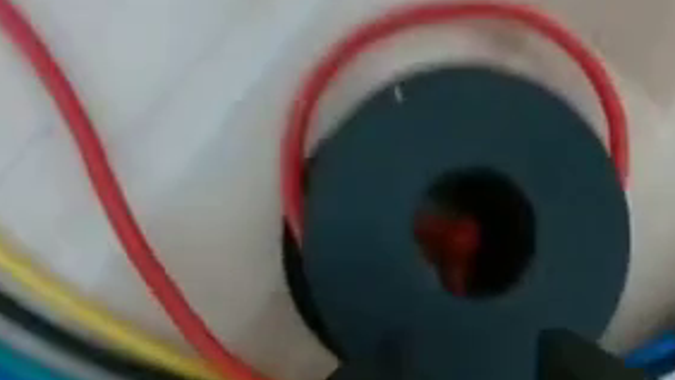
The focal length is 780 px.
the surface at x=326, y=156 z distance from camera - 15 centimetres
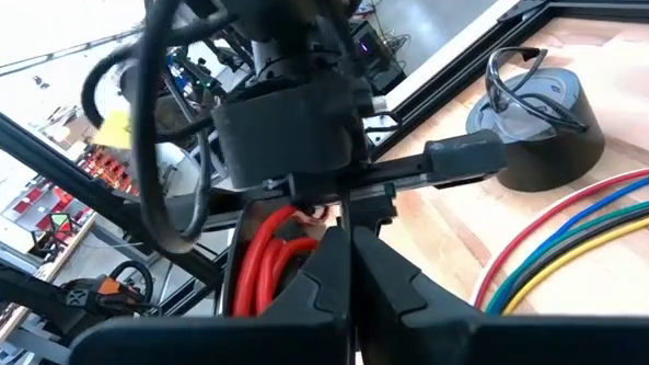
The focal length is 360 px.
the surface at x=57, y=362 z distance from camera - 254 centimetres
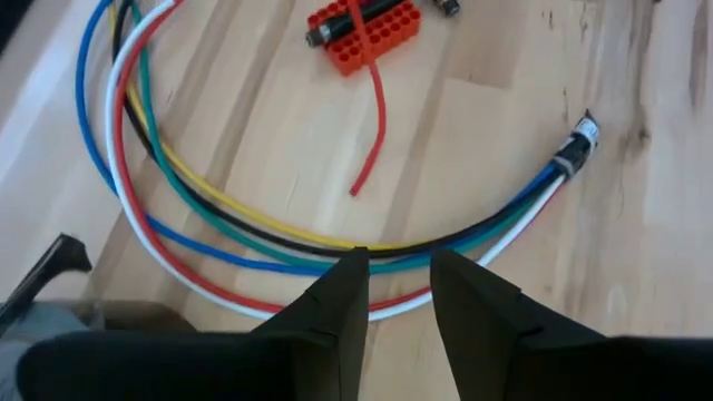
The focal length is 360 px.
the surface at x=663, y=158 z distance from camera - 22 centimetres
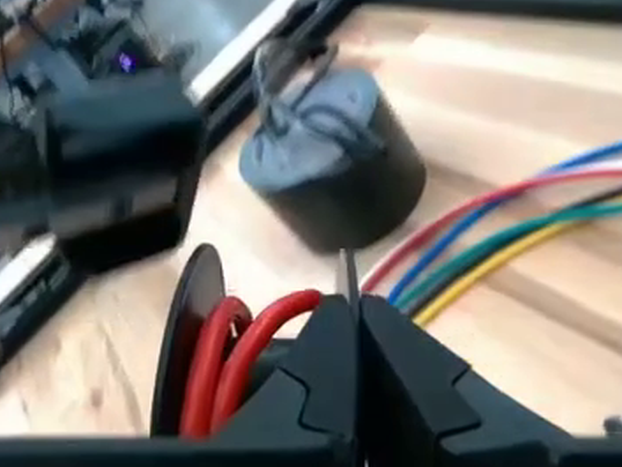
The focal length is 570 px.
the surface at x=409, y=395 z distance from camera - 7 centimetres
